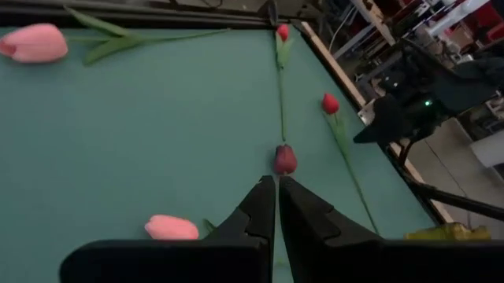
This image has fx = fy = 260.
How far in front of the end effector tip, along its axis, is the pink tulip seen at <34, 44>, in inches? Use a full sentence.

The axial distance from the jaws to the pink tulip seen at <34, 44> is 5.9 inches.

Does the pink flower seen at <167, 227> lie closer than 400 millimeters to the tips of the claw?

yes

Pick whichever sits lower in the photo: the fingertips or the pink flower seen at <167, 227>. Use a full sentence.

The pink flower seen at <167, 227> is lower in the photo.

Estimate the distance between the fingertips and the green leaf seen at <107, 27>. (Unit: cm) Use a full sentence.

From the fingertips, the distance to the green leaf seen at <107, 27> comes to 30.0 centimeters.

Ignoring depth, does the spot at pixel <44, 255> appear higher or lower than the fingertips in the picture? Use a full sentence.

In the picture, the spot at pixel <44, 255> appears lower than the fingertips.

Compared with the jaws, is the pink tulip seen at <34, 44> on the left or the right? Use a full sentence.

Relative to the gripper, the pink tulip seen at <34, 44> is on the left.

